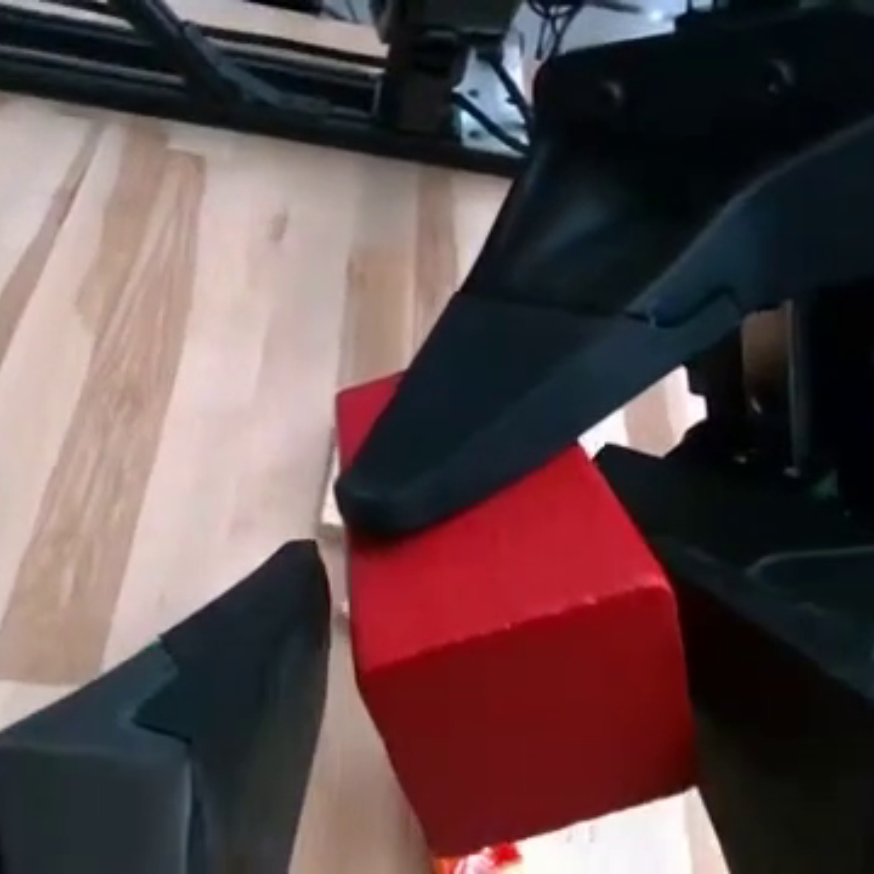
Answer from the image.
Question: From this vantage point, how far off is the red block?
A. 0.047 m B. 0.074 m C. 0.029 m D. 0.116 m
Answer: B.

